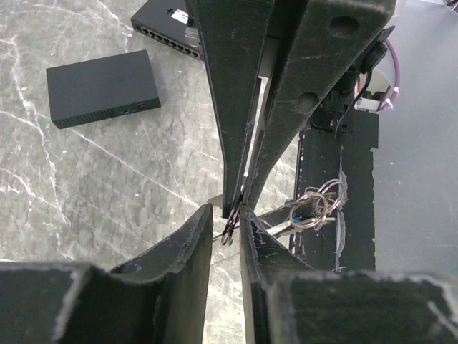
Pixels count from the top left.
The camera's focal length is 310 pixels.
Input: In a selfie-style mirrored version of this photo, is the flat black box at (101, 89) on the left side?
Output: no
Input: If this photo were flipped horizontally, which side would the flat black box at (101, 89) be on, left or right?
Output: right
